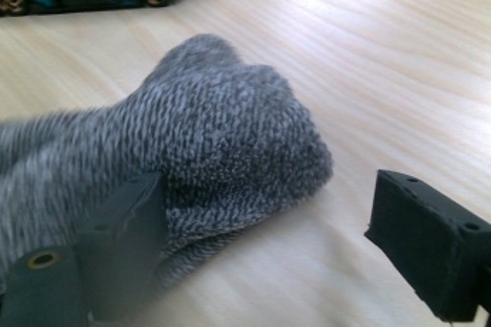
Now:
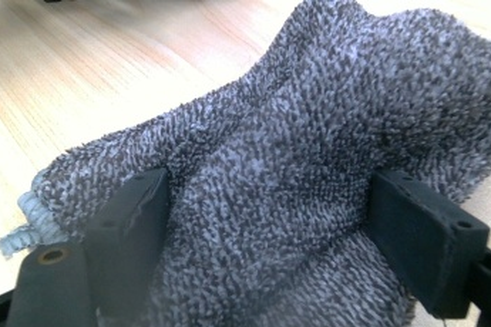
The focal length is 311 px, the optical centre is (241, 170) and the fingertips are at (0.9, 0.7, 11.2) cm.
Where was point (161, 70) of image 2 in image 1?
[89, 89]
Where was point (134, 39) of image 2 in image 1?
[70, 59]
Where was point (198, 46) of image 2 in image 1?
[127, 67]
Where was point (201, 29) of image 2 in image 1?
[132, 51]
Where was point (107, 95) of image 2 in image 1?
[34, 110]
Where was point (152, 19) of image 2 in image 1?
[89, 39]
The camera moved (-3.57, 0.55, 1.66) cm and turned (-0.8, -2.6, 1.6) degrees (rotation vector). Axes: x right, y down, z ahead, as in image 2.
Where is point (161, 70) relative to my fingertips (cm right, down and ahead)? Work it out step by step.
In image 1: (89, 89)
Lens distortion: small
Corrected for the turn = (89, 89) rotated by (0.8, 2.6, -1.6) degrees = (103, 90)
Shift in x = 103 − 161 = -58 px
Pixels from centre = 103 − 241 = -138 px
Depth = (focal length × move right − pixels from centre × move ahead) ÷ shift = (311 × (-3.57) − (-138) × 1.66) ÷ (-58) = (-1110.27 − (-229.08)) ÷ (-58) = -881.19 ÷ (-58) = 15.2 cm
Right of the camera = (x − centre x) × depth ÷ focal length = (161 − 241) × 15.2 ÷ 311 = -3.9 cm
Down from the camera = (y − centre y) × depth ÷ focal length = (70 − 170) × 15.2 ÷ 311 = -4.9 cm
Offset = (right, down, depth) − fingertips = (-3.9, -4.9, 15.2) − (0.9, 0.7, 11.2) = (-4.8, -5.6, 4.0) cm
Between the fingers? no
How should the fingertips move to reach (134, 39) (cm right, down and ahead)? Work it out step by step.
In image 1: (70, 59)
Lens distortion: small
Corrected for the turn = (70, 59) rotated by (0.8, 2.6, -1.6) degrees = (84, 61)
Shift in x = 84 − 134 = -50 px
Pixels from centre = 84 − 241 = -157 px
Depth = (focal length × move right − pixels from centre × move ahead) ÷ shift = (311 × (-3.57) − (-157) × 1.66) ÷ (-50) = (-1110.27 − (-260.62)) ÷ (-50) = -849.65 ÷ (-50) = 17.0 cm
Right of the camera = (x − centre x) × depth ÷ focal length = (134 − 241) × 17.0 ÷ 311 = -5.8 cm
Down from the camera = (y − centre y) × depth ÷ focal length = (39 − 170) × 17.0 ÷ 311 = -7.2 cm
Offset = (right, down, depth) − fingertips = (-5.8, -7.2, 17.0) − (0.9, 0.7, 11.2) = (-6.7, -7.9, 5.8) cm
Between the fingers? no
